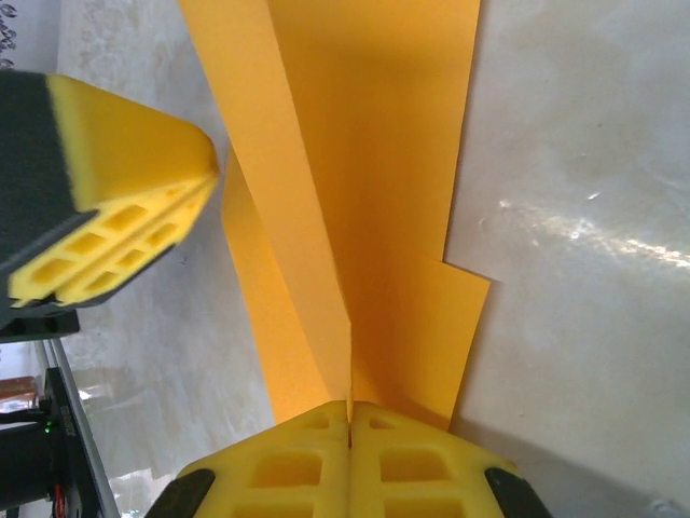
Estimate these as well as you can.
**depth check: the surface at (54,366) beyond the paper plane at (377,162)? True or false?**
true

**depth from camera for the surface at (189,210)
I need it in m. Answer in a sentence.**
From the lens, the surface at (189,210) is about 0.131 meters away.

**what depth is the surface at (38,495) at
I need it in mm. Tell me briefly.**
The surface at (38,495) sits 344 millimeters from the camera.

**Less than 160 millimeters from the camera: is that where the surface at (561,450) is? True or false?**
true

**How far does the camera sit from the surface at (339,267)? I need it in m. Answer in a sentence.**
The distance between the lens and the surface at (339,267) is 0.108 meters.

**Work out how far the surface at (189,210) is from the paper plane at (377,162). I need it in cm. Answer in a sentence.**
In the real scene, the surface at (189,210) and the paper plane at (377,162) are separated by 6.5 centimeters, point to point.

